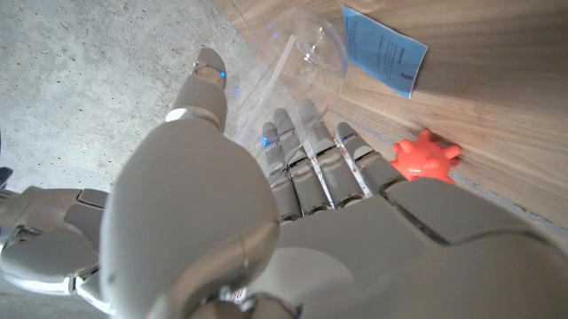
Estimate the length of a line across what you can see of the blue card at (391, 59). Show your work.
Actual size ≈ 7.2 cm
Edges: (346, 37), (417, 72)
Size in pixels = √((417 − 346)² + (72 − 37)²) = 79 px
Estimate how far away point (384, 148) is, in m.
0.388
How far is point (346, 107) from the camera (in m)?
0.380
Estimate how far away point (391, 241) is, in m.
0.056
